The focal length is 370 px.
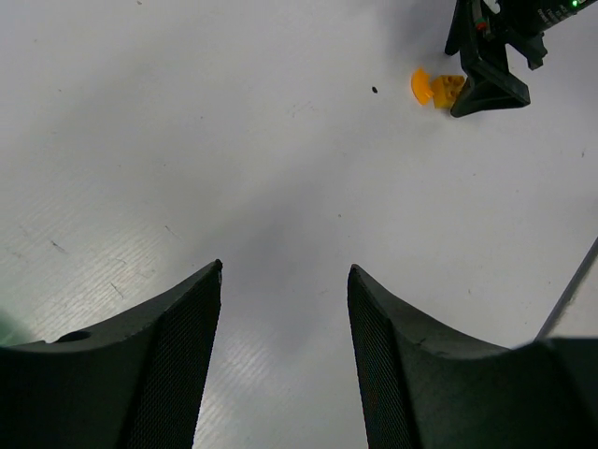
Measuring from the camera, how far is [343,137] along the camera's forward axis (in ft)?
1.24

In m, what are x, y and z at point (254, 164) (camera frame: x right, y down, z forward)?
(-0.041, -0.059, 0.347)

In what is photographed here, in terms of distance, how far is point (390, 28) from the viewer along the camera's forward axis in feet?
1.35

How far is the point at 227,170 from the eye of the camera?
0.34m

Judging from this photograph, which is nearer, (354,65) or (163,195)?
(163,195)

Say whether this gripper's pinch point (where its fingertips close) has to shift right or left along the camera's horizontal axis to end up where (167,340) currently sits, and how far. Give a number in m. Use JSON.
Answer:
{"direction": "left", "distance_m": 0.026}

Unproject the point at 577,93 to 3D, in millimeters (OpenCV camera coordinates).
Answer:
(389, -185, 501)

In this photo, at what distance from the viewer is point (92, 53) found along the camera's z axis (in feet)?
1.02

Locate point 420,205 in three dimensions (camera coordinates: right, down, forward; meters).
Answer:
(0.135, -0.024, 0.401)

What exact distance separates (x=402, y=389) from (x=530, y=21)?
35.5cm

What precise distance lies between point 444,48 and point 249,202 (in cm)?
30.6

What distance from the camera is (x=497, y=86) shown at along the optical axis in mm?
341

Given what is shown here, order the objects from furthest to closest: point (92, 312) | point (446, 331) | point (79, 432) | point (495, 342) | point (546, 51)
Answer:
point (495, 342)
point (546, 51)
point (92, 312)
point (446, 331)
point (79, 432)

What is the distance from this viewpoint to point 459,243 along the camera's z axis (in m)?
0.41

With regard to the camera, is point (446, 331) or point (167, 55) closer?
point (446, 331)

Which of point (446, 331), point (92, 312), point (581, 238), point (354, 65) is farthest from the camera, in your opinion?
point (581, 238)

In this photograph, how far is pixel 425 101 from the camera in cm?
41.2

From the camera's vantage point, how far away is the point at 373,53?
15.78 inches

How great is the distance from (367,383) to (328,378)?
26.2 centimetres

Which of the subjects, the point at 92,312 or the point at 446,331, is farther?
the point at 92,312

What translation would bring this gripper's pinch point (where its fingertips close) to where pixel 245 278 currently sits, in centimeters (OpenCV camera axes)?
(-4.2, 2.9, 18.5)

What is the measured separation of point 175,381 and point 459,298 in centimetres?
37.8

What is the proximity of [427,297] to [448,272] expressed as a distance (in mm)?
40

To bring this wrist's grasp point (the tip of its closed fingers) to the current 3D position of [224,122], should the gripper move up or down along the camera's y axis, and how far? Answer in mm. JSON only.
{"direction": "up", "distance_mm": 116}

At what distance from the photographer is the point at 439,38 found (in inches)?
17.03

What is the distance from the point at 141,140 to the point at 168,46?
93 millimetres

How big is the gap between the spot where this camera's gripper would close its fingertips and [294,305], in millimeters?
205
